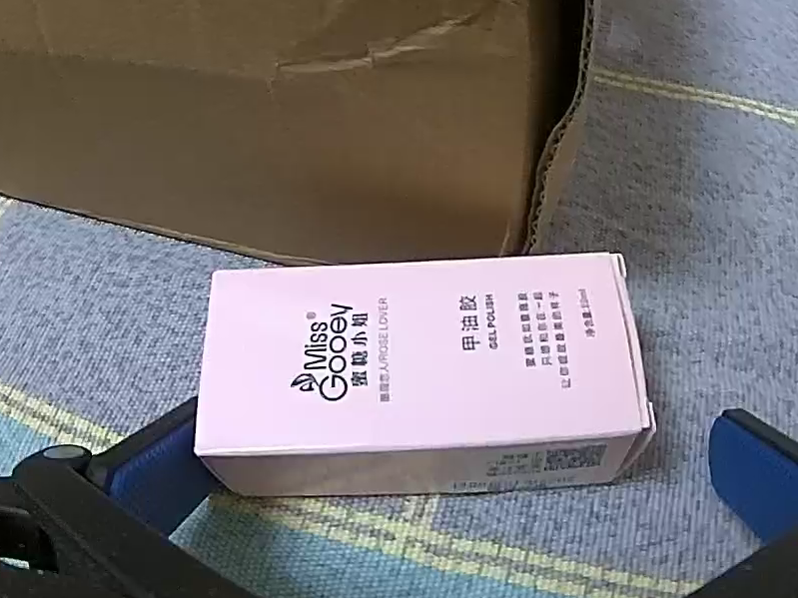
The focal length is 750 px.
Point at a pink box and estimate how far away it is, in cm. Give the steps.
Location: (422, 369)
Endpoints: (199, 388), (642, 368)
Apparent span = sqrt((642 - 199)^2 + (388 - 368)^2) = 443 px
True span: about 7.9 cm
Distance from the camera = focal length * true span / apparent span = 750 * 7.9 / 443 = 13.4 cm
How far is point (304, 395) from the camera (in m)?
0.126
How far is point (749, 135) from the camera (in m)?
0.215
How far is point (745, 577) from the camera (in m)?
0.064
